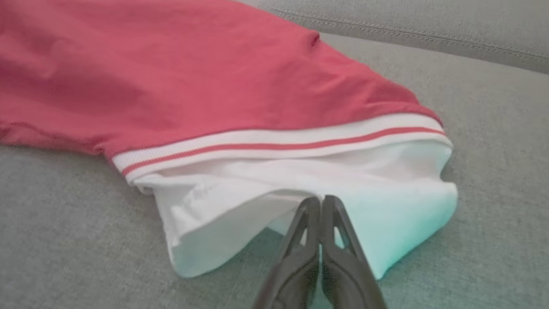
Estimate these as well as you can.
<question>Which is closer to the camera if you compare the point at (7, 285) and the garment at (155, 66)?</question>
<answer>point at (7, 285)</answer>
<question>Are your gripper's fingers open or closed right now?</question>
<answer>They look closed, with the tips together.</answer>
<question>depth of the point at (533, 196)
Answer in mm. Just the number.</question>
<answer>147</answer>
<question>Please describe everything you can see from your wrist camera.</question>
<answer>A red garment with a white band and a thin red stripe lies on a grey fabric surface, with white material extending from its edge. My dark gripper fingers reach in from the bottom, over the white material. A seam runs across the grey fabric near the top right, and there is a greenish tint toward the lower right.</answer>
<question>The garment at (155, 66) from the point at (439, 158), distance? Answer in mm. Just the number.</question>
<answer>163</answer>
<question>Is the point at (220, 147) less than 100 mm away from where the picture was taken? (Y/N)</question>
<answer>N.</answer>
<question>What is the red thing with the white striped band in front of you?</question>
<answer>It looks like a piece of clothing, with white fabric showing past its striped trim.</answer>
